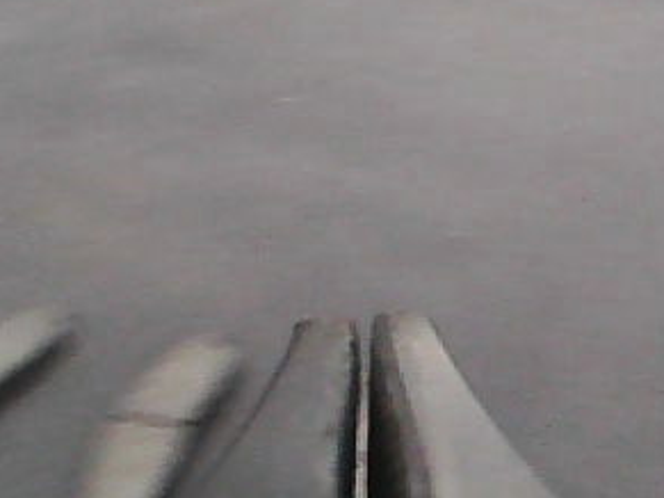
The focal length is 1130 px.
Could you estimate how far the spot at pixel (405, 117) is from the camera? 27.3 in
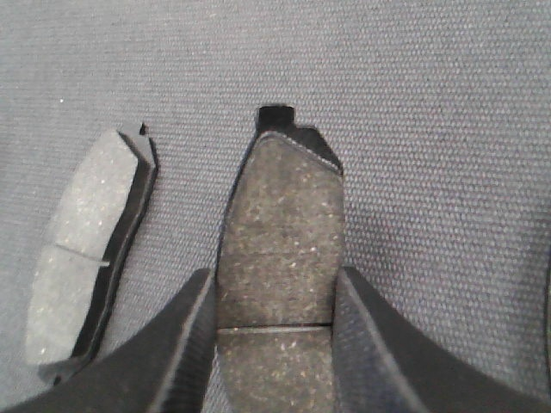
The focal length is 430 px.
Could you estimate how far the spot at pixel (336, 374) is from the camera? 4.5 in
